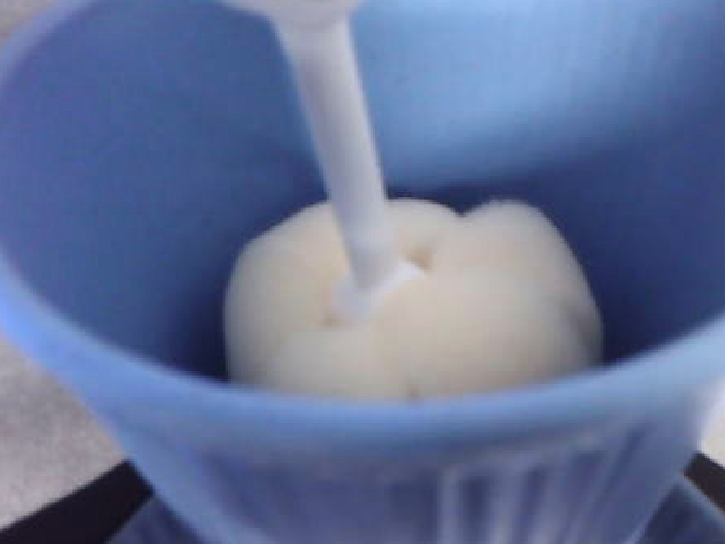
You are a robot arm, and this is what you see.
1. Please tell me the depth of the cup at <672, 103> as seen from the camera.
3.7 in
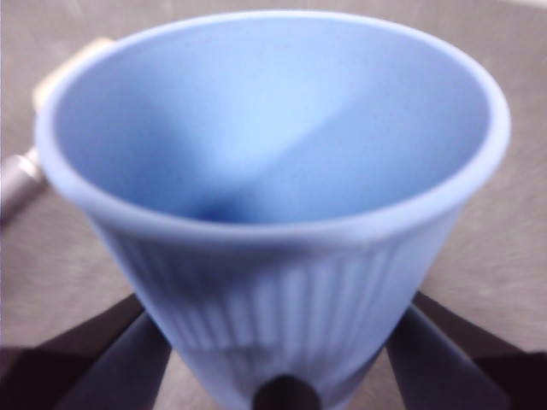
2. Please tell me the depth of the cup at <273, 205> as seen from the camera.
5.2 in
